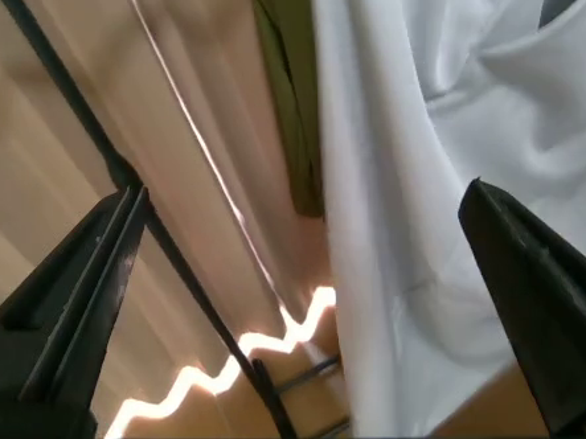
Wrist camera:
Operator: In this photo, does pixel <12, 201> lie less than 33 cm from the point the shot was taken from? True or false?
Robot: false
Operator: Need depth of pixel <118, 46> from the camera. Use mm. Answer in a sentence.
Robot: From where the picture was taken, pixel <118, 46> is about 619 mm away.
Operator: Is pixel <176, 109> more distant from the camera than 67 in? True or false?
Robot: false
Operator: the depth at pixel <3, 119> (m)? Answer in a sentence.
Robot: Pixel <3, 119> appears at a camera distance of 0.601 m.
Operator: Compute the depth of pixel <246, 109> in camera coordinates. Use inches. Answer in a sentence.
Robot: Pixel <246, 109> lies at roughly 29.9 in from the camera.
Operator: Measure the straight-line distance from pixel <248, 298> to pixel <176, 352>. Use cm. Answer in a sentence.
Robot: In the real scene, pixel <248, 298> and pixel <176, 352> are separated by 21.5 cm, point to point.
